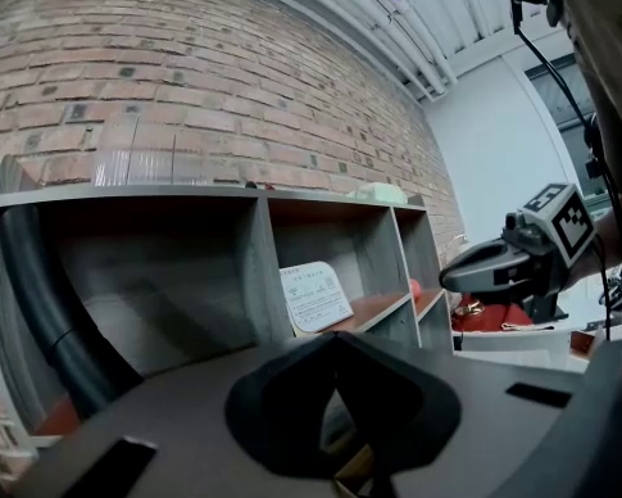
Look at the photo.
<question>From the camera's viewpoint, is point 162,288 closer in than point 355,137? Return a boolean.</question>
<answer>true</answer>
<question>closer to camera: point 164,163 or point 444,213?</question>
<answer>It looks like point 164,163 is nearer.</answer>
<question>Along the viewing direction, how far away is point 391,209? Answer in centimetres.</question>
<answer>It's about 40.7 cm away.</answer>
<question>At what distance from the camera does point 495,144 appear? Answer in centimetres.</question>
<answer>Roughly 116.3 cm.</answer>
<question>Find the depth of point 252,326. Answer in centimetres.</question>
<answer>It's roughly 30.3 cm from the lens.</answer>
<question>Quick check: how far is point 444,213 from point 252,326? Answer in centimetres.</question>
<answer>Roughly 136.1 cm in a straight line.</answer>
